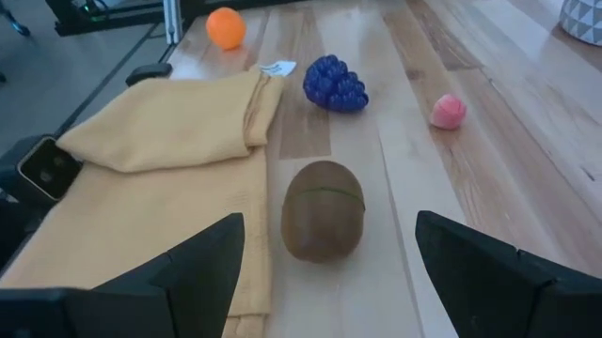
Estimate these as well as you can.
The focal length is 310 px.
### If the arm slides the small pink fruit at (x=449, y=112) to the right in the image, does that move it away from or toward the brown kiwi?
away from

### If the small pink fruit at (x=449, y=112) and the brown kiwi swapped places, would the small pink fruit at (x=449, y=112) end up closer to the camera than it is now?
yes

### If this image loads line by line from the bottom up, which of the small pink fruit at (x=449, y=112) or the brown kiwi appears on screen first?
the brown kiwi

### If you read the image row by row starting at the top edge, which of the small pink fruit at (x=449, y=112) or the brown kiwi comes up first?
the small pink fruit

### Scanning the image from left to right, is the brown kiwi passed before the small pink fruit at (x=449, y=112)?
yes

